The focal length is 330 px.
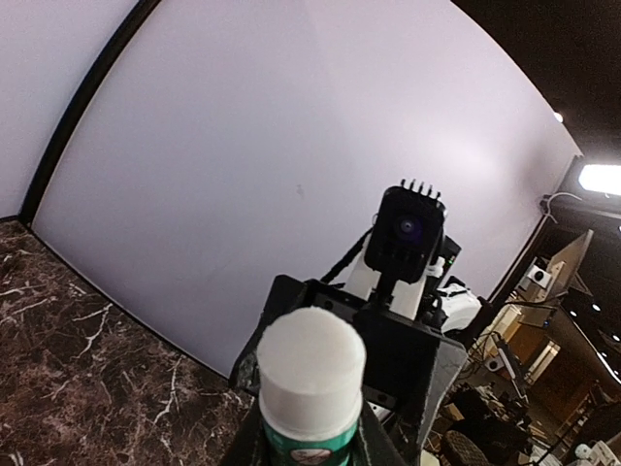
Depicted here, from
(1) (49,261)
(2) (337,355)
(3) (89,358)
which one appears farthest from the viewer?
(1) (49,261)

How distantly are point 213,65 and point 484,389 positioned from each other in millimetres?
4226

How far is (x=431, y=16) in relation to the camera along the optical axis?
57.5 centimetres

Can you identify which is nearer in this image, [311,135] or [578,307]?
[311,135]

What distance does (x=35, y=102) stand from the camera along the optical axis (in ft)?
1.48

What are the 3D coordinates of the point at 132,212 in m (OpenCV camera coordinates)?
(-0.349, -0.045, 0.624)

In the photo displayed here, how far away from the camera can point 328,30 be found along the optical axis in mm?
577

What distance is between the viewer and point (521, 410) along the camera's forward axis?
2.90 meters

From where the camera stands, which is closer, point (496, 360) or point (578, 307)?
point (496, 360)

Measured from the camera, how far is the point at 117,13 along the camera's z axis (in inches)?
19.54

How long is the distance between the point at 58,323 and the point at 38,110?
40.2 cm

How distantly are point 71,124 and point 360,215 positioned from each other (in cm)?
64.5

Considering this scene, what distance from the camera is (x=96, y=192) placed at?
2.011ft

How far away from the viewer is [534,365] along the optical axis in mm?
4092

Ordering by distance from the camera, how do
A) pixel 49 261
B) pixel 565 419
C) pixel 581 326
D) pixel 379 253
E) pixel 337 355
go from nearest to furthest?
pixel 337 355 → pixel 379 253 → pixel 49 261 → pixel 565 419 → pixel 581 326

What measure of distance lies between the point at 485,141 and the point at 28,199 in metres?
1.03

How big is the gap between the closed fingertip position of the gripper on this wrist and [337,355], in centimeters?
4.5

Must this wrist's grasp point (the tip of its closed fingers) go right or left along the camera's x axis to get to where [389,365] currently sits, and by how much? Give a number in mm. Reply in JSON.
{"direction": "right", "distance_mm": 49}

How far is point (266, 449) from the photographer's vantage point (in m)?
0.07

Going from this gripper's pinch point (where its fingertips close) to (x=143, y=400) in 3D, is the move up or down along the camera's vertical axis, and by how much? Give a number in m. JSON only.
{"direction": "down", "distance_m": 0.202}

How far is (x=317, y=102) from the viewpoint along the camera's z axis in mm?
604

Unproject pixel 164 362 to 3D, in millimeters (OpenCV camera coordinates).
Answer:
(-252, 234, 542)

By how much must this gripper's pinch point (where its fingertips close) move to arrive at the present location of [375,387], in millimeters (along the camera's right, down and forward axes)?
(42, 40, 94)

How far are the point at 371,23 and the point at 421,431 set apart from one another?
692 millimetres

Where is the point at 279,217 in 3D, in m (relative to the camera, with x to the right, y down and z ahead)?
(-0.043, -0.031, 0.640)

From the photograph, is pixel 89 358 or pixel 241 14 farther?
pixel 241 14

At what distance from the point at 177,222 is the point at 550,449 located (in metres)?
3.38
